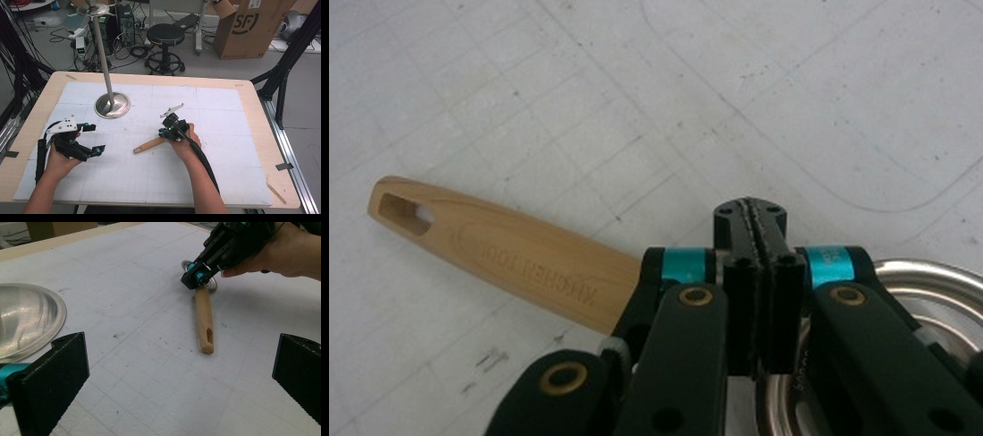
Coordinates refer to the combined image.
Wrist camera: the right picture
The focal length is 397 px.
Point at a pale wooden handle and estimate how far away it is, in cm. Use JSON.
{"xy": [515, 260], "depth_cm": 11.1}
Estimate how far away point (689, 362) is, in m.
0.05
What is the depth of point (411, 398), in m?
0.11
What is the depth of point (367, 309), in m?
0.12
